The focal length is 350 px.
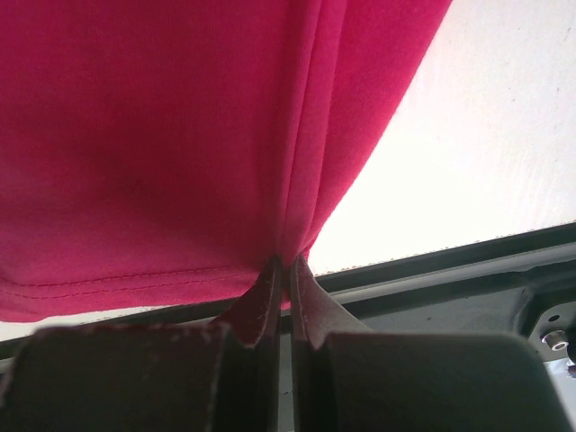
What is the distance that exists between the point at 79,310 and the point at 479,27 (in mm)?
182

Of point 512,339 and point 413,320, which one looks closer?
point 512,339

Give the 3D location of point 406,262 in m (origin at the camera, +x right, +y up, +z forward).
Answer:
(0.058, -0.023, 0.171)

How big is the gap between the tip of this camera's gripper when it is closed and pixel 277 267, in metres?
0.024

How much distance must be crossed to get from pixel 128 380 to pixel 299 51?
9.5 centimetres

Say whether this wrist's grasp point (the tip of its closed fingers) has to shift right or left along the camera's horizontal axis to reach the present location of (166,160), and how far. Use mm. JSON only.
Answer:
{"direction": "left", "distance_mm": 39}

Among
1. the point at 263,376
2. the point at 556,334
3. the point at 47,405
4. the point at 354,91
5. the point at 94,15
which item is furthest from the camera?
the point at 556,334

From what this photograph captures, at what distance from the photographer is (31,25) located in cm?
9.2

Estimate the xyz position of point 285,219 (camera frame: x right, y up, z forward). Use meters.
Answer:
(-0.001, -0.001, 0.133)

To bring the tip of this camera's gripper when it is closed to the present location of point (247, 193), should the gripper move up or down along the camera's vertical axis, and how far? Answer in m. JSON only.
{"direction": "up", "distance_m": 0.025}

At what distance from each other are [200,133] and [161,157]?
0.016 m

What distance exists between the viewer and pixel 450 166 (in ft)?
0.468

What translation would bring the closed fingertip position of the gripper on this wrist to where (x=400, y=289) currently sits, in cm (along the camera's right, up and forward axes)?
(6.0, -2.1, 3.3)

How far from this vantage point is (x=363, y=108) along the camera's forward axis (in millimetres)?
115

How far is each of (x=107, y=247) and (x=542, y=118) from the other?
17.4 cm

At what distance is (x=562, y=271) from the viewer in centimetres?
19.1

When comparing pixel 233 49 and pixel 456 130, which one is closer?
pixel 233 49

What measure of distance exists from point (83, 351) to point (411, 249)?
0.156 meters

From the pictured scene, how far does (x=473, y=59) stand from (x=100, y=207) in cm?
13.7

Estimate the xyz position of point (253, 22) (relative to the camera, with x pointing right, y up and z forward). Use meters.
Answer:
(-0.009, 0.053, 0.096)

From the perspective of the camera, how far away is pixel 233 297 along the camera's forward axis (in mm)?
157

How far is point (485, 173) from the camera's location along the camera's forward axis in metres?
0.148

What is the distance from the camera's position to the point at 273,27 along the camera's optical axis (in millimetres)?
98

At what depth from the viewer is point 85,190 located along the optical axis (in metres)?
0.120

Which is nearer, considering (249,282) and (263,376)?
(263,376)

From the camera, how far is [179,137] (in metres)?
0.112

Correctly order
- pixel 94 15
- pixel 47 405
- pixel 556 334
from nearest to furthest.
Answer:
1. pixel 47 405
2. pixel 94 15
3. pixel 556 334
